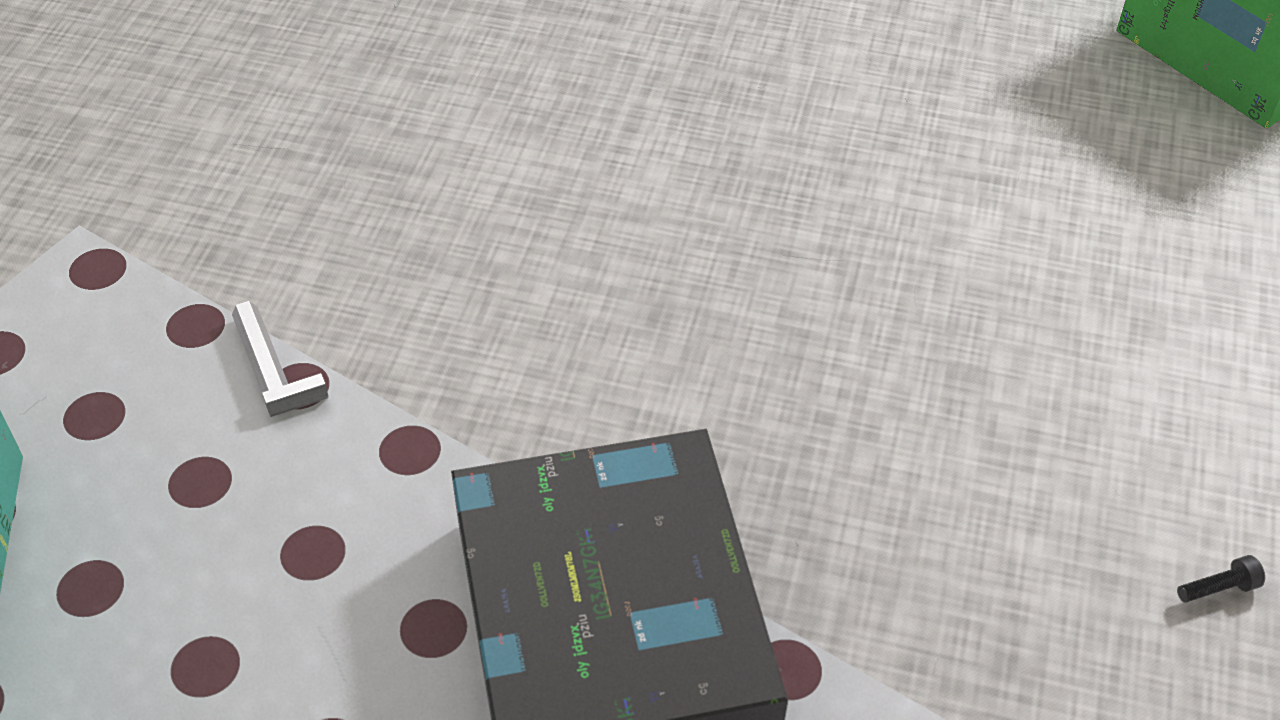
Let me check the distance from the hex key seen at <271, 367> to the bolt seen at <1237, 575>. 288 millimetres.
Quick check: how far is the spot at <14, 457> from the spot at <899, 266>? 281 millimetres.
What is the depth value of the spot at <478, 293>? 514 millimetres.
Roughly how far is the spot at <1056, 196> from the spot at <84, 378> in the actual scene? 326 millimetres.
Any idea how far the spot at <733, 399> is from the spot at <1185, 23>? 232 millimetres.
Depth estimate for the bolt seen at <1237, 575>, please. 441 millimetres.
Give me the range from the camera to the hex key seen at <271, 367>. 483 millimetres.
